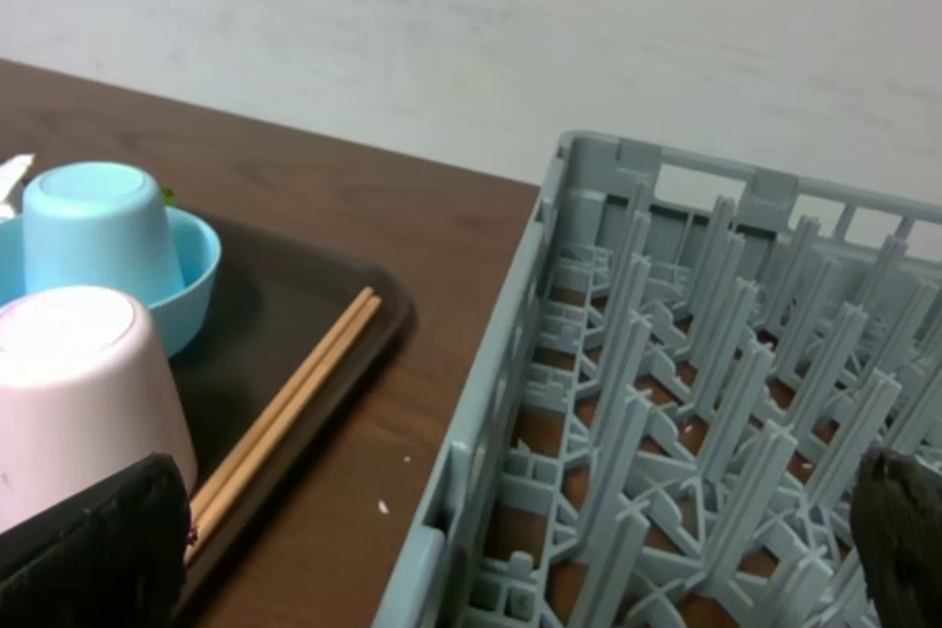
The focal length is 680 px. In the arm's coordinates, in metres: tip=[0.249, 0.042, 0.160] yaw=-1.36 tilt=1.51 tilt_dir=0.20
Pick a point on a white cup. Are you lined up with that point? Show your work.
White cup: pixel (75, 396)
Spot straight below the gripper: below the image
Offset right in the image ≈ -0.128 m
Offset up in the image ≈ 0.100 m
Image right, in the arm's axes = (cos(yaw), sin(yaw)) = (cos(-1.36), sin(-1.36)) = (0.209, -0.978)
Image up, in the arm's axes = (-sin(yaw), cos(yaw)) = (0.978, 0.209)
Move = offset right · image right + offset up · image up = -0.128 · (0.209, -0.978) + 0.100 · (0.978, 0.209) = (0.071, 0.146) m
Target = tip + move = (0.249, 0.042) + (0.071, 0.146) = (0.320, 0.188) m
Length of the move = √(0.071² + 0.146²) = 0.162 m
Lined up (within 0.02 m)? 0.162 ≥ 0.02, so no
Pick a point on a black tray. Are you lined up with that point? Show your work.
Black tray: pixel (288, 285)
Spot straight below the gripper: below the image
Offset right in the image ≈ -0.117 m
Offset up in the image ≈ 0.293 m
Image right, in the arm's axes = (cos(yaw), sin(yaw)) = (cos(-1.36), sin(-1.36)) = (0.209, -0.978)
Image up, in the arm's axes = (-sin(yaw), cos(yaw)) = (0.978, 0.209)
Move = offset right · image right + offset up · image up = -0.117 · (0.209, -0.978) + 0.293 · (0.978, 0.209) = (0.262, 0.176) m
Target = tip + move = (0.249, 0.042) + (0.262, 0.176) = (0.511, 0.218) m
Length of the move = √(0.262² + 0.176²) = 0.316 m
Lined up (within 0.02 m)? 0.316 ≥ 0.02, so no
